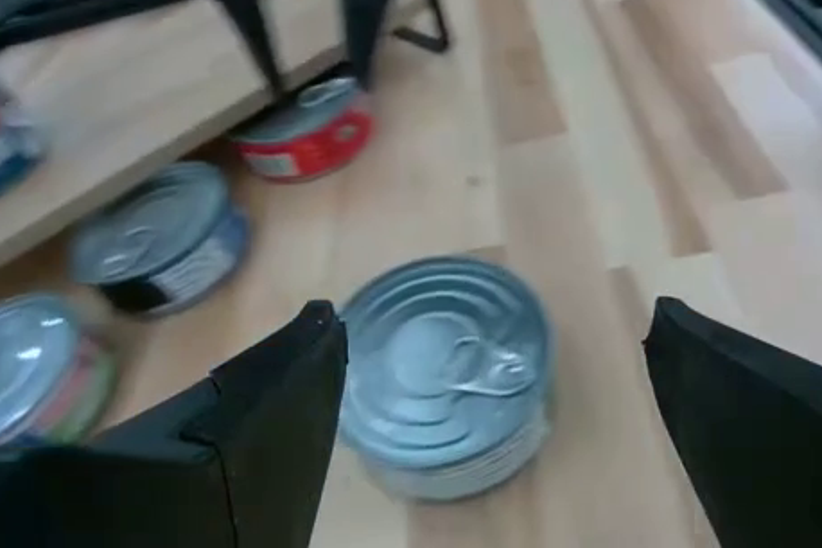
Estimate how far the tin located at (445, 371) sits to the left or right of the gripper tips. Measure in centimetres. left by 0.9 cm
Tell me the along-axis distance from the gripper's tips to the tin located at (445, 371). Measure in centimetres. 7.3 cm
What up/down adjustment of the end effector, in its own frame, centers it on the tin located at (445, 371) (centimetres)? down by 5.7 cm
